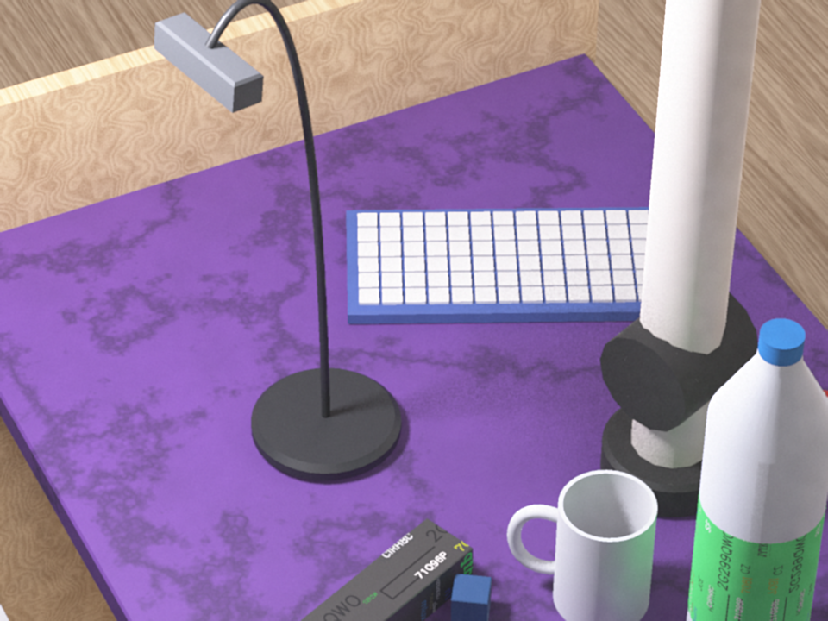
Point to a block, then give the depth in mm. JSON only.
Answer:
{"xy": [471, 598], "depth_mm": 2239}

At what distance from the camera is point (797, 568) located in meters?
2.133

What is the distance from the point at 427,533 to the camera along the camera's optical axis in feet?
7.458

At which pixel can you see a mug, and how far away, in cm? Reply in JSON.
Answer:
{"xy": [597, 547], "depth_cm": 219.0}

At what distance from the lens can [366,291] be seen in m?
2.499

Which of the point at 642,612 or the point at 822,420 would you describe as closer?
the point at 822,420

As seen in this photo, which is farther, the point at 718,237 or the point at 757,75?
the point at 757,75

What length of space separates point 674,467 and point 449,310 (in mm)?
261

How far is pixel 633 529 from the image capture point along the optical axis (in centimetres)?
226.1

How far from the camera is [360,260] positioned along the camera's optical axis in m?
2.527

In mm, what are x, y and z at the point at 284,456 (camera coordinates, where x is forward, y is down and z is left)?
(2359, 112, 100)

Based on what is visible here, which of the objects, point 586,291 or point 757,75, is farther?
point 757,75

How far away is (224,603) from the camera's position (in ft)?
7.445

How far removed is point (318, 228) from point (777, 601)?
0.431 meters

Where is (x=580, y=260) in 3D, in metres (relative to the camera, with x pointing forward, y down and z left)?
(2.529, -0.041, -0.138)

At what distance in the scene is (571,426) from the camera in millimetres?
2410

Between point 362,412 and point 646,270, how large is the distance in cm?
28.8

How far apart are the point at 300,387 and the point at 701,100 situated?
47.9cm

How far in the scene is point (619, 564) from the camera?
2202mm
